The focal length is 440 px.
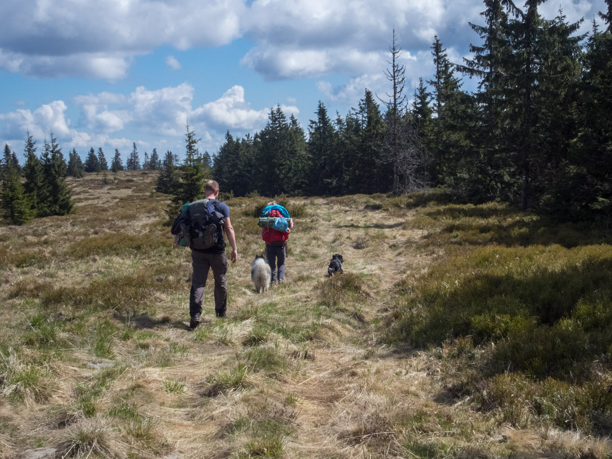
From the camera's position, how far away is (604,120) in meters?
12.7

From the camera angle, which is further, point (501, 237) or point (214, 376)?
point (501, 237)

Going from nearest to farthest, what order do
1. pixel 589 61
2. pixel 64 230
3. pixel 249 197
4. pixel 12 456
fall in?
pixel 12 456 → pixel 589 61 → pixel 64 230 → pixel 249 197

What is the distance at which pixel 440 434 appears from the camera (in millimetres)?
3654

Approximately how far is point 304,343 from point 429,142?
38.8m

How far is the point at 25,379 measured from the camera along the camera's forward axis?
4275 mm

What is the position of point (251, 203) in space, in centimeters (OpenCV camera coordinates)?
(-341, -164, 2814)

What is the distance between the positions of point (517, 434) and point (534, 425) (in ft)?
0.96

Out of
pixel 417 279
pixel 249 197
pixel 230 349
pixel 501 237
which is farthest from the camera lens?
pixel 249 197

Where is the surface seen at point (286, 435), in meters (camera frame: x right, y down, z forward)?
(-0.17, 1.77, 3.73)

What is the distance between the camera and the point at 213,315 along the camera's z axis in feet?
25.3

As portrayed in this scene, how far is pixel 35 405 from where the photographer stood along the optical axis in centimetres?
406

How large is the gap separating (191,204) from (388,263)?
7364 mm

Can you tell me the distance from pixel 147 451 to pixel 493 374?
3617 millimetres

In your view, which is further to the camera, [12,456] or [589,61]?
[589,61]

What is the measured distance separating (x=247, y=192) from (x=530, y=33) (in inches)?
2257

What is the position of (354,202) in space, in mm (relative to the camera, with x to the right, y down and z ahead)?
(3364, -1806, 29921)

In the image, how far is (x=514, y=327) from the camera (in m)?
5.69

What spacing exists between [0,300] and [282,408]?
21.9 ft

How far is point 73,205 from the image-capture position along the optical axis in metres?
49.3

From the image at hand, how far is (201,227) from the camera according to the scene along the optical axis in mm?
6876

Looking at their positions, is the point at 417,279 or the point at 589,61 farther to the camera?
the point at 589,61

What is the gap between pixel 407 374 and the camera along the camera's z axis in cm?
523
